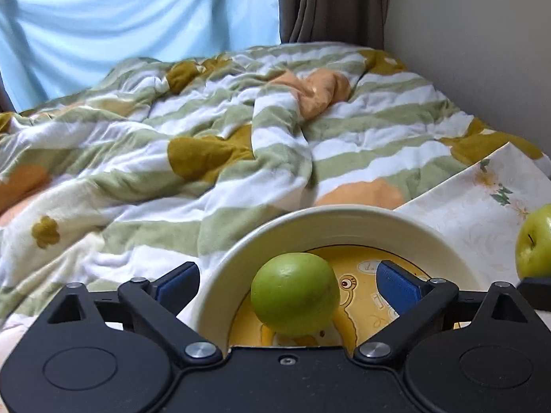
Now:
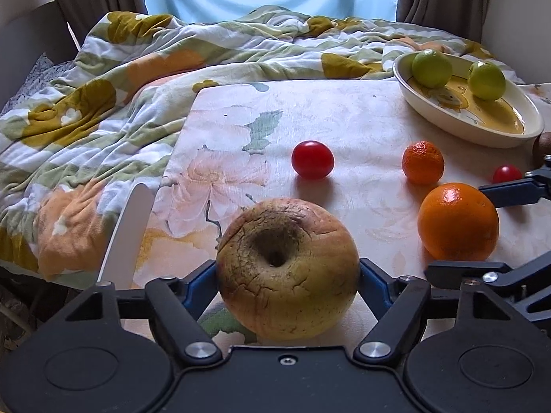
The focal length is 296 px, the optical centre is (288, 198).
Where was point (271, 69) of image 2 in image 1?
[110, 182]
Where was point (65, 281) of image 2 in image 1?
out of view
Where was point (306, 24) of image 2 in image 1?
[164, 81]
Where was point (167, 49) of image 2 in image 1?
[7, 170]
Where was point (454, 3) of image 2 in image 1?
[348, 6]
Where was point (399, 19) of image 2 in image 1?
[282, 38]
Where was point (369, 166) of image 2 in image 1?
out of view
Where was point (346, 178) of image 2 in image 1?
out of view
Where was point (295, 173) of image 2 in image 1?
out of view
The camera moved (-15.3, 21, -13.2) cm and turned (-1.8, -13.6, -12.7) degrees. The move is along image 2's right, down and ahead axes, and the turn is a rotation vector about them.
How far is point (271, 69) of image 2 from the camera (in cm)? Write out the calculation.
Same point in image 1: (110, 182)
Lens distortion: too large to triangulate
Depth by eye ≈ 67.4 cm
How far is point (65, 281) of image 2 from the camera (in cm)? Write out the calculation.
Same point in image 1: out of view, so can't triangulate
Depth by eye ≈ 45.7 cm
